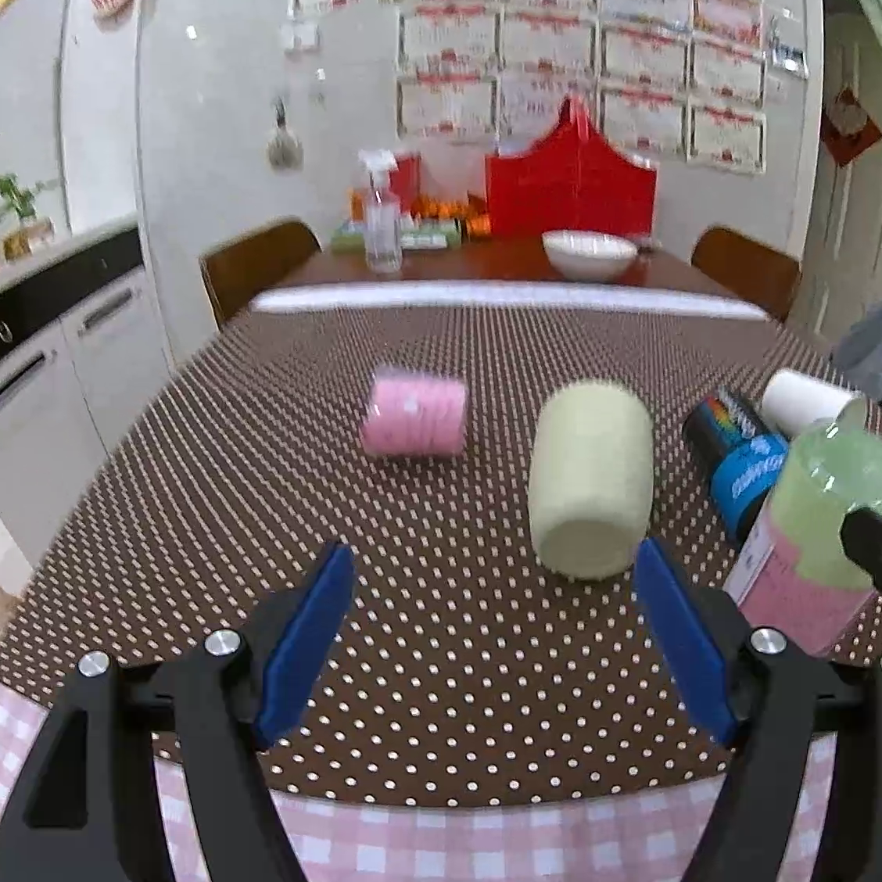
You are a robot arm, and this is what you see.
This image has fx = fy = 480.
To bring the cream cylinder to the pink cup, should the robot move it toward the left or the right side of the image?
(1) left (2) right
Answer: (1)
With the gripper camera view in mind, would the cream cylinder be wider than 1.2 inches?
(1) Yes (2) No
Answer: (1)
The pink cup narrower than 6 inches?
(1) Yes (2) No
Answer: (1)
